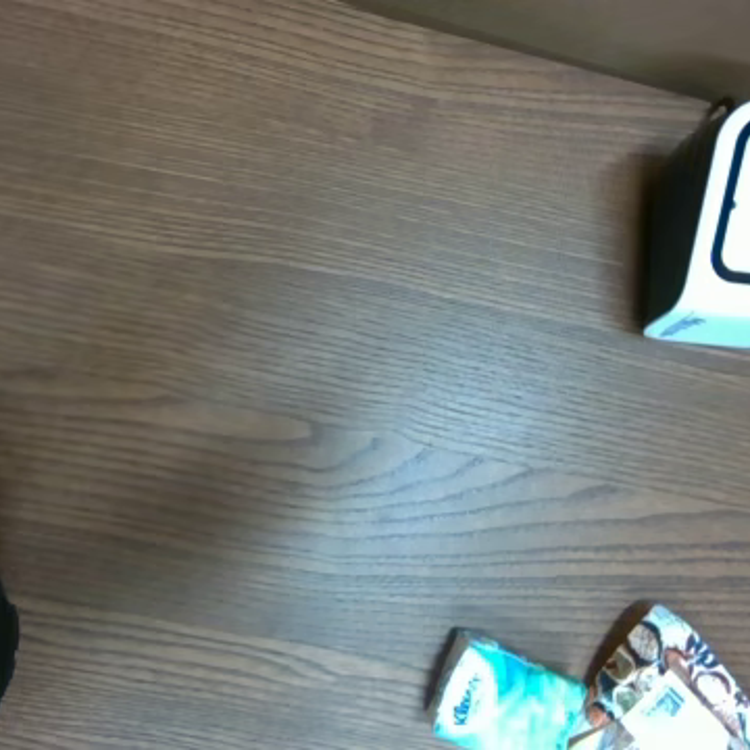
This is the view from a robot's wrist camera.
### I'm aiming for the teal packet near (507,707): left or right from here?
right

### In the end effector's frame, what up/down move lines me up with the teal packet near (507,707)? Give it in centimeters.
down 24.5 cm

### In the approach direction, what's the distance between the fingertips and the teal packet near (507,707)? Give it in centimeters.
17.5 cm

